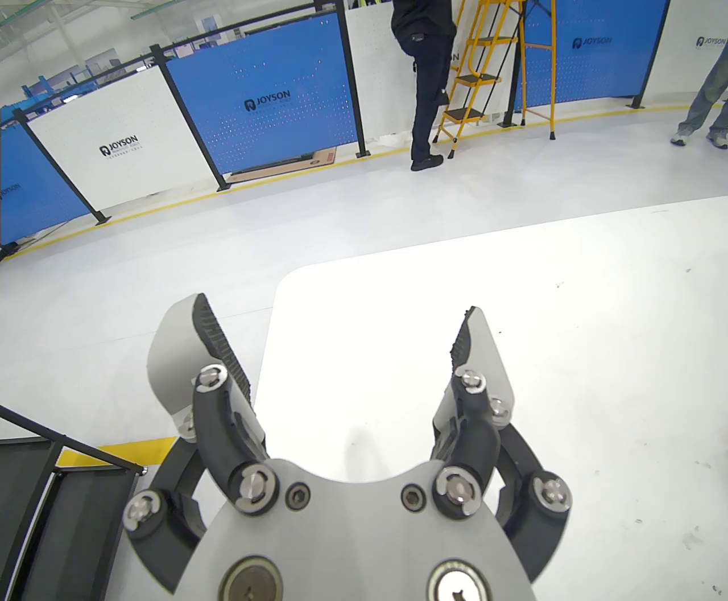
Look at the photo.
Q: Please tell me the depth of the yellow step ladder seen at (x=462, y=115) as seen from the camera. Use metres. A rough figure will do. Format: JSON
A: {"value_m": 2.1}
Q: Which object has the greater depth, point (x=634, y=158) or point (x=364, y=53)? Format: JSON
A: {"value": "point (x=364, y=53)"}
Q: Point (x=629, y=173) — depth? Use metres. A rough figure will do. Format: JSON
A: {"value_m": 1.6}
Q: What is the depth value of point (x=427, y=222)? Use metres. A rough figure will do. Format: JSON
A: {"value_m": 1.6}
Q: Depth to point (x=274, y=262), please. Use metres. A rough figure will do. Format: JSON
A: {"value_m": 1.6}
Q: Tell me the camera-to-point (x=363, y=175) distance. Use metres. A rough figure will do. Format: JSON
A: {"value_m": 2.3}
